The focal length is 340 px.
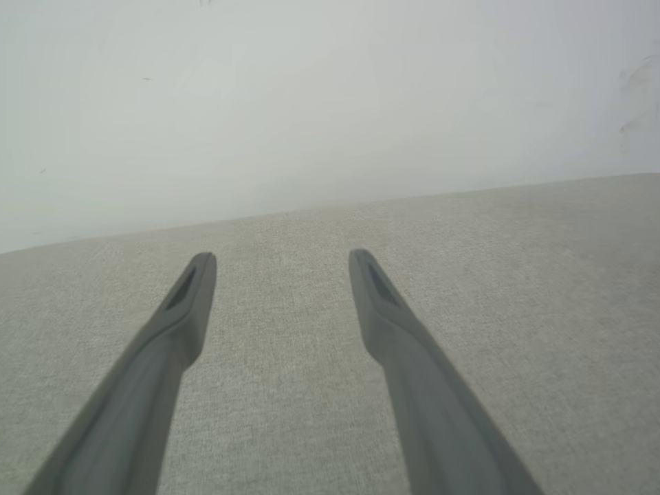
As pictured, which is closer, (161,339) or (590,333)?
(161,339)

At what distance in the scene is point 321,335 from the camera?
0.24m

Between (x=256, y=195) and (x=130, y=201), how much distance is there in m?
0.22

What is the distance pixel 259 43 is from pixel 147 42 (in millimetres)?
161

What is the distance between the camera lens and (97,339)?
24.0cm

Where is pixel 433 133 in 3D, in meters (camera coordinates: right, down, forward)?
(0.180, -0.199, 0.595)

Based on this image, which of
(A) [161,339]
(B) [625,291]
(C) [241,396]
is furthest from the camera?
(B) [625,291]

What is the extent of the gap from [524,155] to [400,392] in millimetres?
708

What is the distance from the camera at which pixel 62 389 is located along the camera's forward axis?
0.674ft

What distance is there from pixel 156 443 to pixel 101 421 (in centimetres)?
1.3

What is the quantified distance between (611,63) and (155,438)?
818 mm

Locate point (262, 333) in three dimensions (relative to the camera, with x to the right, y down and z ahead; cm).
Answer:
(-4.9, 6.3, 24.3)

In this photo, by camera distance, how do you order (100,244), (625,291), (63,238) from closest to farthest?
(625,291) < (100,244) < (63,238)

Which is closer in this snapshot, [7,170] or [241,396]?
[241,396]

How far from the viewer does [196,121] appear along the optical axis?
511 mm

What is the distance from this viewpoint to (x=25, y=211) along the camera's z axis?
53.3cm

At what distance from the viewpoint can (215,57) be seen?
0.47 metres

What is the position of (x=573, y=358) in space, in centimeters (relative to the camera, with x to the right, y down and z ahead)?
(15.3, 7.0, 22.3)

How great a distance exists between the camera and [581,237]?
0.34 metres

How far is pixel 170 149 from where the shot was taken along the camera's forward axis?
0.53 metres

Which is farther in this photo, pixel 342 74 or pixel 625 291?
pixel 342 74

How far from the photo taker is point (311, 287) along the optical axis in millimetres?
287

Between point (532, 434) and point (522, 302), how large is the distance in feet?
0.35
